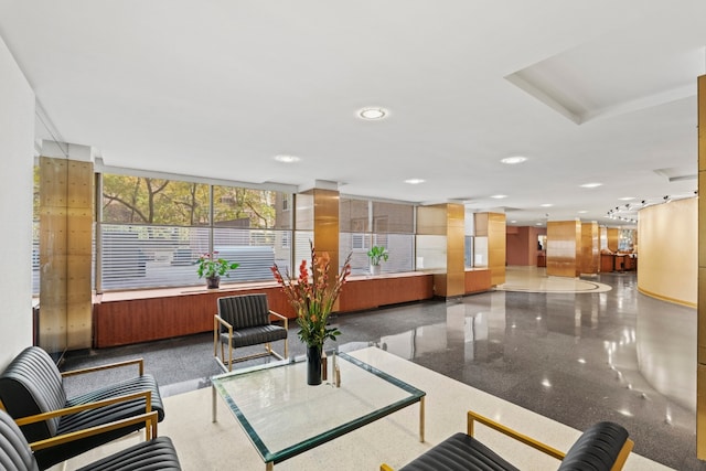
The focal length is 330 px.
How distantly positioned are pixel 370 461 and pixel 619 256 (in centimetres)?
2054

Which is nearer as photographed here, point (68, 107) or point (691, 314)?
point (68, 107)

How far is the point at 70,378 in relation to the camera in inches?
149

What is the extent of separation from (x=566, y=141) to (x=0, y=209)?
4.93 m

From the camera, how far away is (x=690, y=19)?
5.73 feet

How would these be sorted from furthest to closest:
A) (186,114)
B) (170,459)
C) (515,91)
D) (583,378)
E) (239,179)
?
(239,179)
(583,378)
(186,114)
(515,91)
(170,459)

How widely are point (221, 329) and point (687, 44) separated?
508cm

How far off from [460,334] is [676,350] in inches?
122

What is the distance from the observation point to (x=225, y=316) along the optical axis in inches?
165

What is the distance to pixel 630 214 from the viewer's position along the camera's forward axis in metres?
12.8

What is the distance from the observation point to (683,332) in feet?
19.4

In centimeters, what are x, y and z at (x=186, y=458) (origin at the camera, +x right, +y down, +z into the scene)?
(-122, 164, 240)

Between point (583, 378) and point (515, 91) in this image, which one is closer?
point (515, 91)

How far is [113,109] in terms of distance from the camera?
9.70ft

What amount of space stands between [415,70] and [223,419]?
324cm

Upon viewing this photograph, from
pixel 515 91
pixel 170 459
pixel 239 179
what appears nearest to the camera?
pixel 170 459

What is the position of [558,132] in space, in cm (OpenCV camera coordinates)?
(216, -108, 343)

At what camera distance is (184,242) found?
5941 millimetres

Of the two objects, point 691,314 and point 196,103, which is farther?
point 691,314

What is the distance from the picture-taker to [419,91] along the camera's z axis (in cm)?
252

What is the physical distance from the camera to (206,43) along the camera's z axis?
1927 millimetres

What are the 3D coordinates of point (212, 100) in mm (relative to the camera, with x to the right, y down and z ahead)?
(-1177, -1126, 2734)

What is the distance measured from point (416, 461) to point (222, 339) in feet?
10.2
